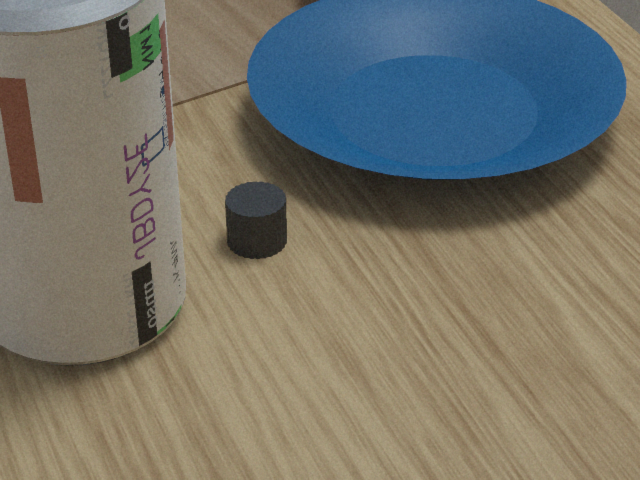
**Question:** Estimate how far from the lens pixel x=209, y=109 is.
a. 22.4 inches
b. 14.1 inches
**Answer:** a.

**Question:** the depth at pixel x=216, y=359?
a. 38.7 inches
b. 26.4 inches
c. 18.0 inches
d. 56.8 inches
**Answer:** c.

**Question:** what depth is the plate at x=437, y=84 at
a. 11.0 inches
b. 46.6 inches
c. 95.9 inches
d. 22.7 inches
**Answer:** d.

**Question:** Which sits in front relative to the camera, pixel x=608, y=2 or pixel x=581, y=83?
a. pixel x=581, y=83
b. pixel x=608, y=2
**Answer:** a.

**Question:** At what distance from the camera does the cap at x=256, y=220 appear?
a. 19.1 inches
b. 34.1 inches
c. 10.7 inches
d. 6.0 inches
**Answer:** a.

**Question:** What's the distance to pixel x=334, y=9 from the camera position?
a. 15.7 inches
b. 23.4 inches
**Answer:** b.

